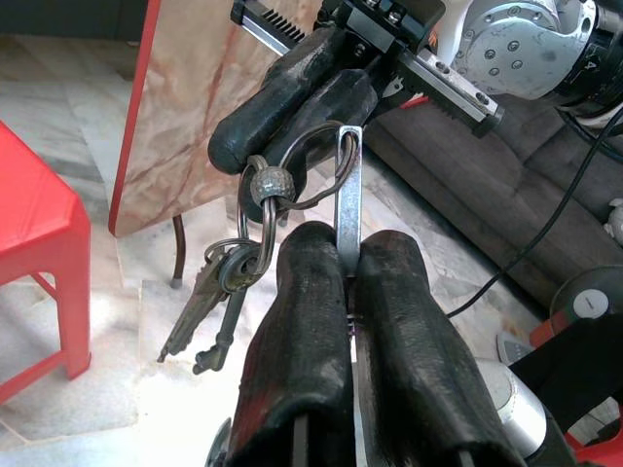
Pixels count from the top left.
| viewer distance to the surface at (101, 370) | 795 mm |
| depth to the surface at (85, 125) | 1204 mm |
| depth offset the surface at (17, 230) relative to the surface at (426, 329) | 370 mm |
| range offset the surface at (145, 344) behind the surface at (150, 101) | 308 mm |
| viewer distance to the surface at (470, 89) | 154 mm |
